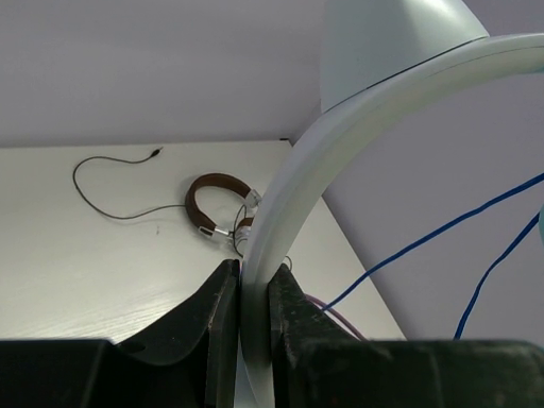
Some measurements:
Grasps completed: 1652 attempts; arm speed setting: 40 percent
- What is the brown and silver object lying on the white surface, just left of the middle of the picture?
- It is a pair of headphones.
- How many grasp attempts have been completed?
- 1652 grasp attempts have been completed.
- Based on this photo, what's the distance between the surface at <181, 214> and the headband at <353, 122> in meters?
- About 0.678 m.
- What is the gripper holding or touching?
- The gripper is holding the curved white rim of a pale object.
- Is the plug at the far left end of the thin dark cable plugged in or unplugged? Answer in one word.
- Unplugged
